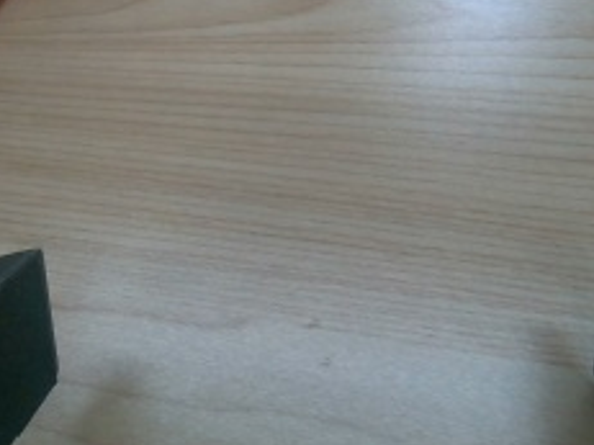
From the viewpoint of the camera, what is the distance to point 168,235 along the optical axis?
11.7 cm

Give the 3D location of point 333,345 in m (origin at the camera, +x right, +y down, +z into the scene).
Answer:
(0.007, 0.023, 0.104)

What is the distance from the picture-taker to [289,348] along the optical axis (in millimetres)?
104

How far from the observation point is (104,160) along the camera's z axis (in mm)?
128

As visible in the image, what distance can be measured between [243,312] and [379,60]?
0.07 m

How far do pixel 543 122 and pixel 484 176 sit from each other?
0.02 metres

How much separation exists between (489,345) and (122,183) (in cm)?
8.3

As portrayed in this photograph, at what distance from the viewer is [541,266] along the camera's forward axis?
110 millimetres

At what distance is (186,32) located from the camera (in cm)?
14.9

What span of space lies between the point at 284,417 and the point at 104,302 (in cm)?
4.2

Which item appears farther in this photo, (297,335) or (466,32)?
(466,32)

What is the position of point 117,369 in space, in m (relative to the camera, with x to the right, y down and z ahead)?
(-0.034, 0.027, 0.103)

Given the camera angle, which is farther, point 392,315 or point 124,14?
point 124,14

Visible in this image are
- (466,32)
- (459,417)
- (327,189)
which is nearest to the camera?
(459,417)

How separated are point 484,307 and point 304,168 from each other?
0.05 meters

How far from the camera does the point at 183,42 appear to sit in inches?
5.79

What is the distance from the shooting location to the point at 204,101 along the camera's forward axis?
0.14 metres

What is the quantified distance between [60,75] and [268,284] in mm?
81

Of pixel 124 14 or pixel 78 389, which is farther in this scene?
pixel 124 14

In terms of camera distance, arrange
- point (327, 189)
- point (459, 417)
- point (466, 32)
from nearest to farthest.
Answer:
1. point (459, 417)
2. point (327, 189)
3. point (466, 32)

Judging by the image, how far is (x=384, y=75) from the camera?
0.14 m

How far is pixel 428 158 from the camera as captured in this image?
0.409 feet

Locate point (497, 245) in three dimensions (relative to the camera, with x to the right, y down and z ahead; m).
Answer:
(0.040, 0.005, 0.113)
